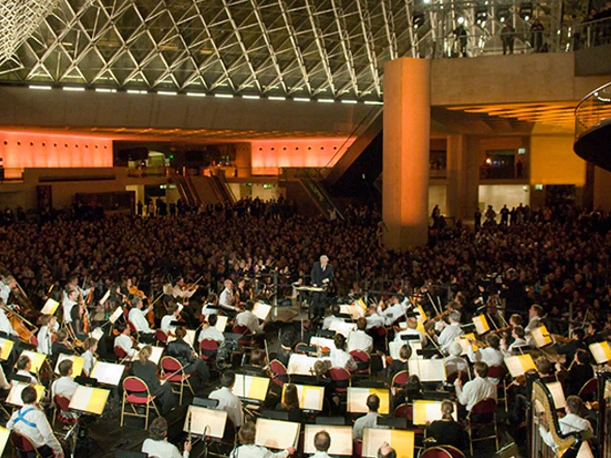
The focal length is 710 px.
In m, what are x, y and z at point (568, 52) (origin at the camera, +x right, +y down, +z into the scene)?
(8.35, -5.60, 22.76)

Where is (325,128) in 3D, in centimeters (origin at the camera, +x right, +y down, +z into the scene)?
(127, -645, 4518)

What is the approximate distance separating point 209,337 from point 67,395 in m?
3.34

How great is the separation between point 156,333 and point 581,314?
8.72 metres

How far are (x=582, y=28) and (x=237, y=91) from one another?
24.9 meters

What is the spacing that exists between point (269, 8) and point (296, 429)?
120 ft

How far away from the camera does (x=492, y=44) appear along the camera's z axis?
78.9 feet

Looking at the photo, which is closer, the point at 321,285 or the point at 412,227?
the point at 321,285

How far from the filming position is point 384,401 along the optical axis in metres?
8.91

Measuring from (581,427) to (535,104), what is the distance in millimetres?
18564

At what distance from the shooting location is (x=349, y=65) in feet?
152

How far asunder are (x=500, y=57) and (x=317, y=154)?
1265 inches

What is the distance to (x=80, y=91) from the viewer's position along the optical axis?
37.0m

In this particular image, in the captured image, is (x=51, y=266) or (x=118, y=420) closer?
(x=118, y=420)

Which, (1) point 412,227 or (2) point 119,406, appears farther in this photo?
(1) point 412,227

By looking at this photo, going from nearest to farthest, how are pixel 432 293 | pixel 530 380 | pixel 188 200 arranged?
pixel 530 380 → pixel 432 293 → pixel 188 200

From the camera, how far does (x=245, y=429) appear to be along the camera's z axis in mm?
7255

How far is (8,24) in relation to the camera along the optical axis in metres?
26.3

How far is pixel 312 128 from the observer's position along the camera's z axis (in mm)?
44898

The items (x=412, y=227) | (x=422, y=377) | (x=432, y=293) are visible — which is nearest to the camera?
(x=422, y=377)

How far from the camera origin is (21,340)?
12.7 m

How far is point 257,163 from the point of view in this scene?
55.2 metres

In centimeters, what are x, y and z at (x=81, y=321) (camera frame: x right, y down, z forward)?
(-446, 184, 1389)
